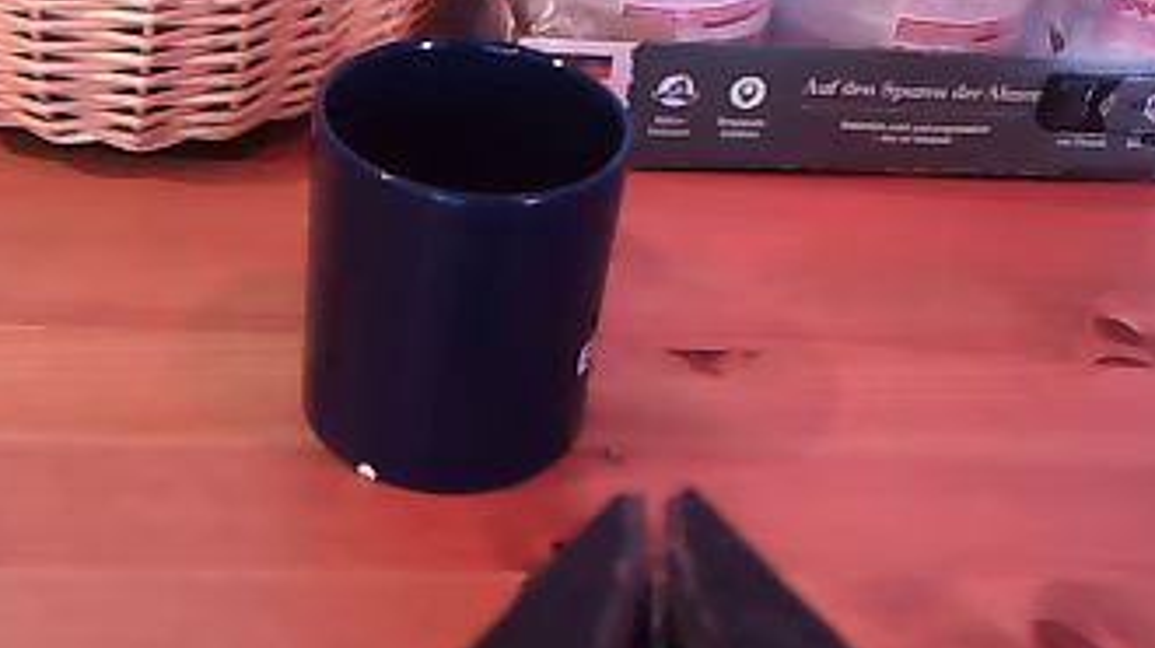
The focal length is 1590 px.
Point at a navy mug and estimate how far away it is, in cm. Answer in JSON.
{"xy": [467, 257], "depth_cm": 38.2}
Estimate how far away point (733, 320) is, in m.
0.508
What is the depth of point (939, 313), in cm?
52.6
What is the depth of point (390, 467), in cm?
42.3
